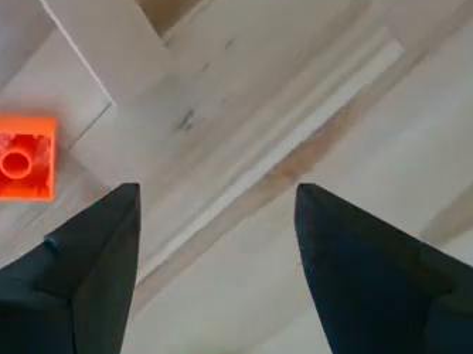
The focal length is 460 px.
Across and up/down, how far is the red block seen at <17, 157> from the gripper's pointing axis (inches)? 3.2 inches to the left, 1.0 inches down
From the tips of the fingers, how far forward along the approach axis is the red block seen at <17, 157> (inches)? 3.4 inches
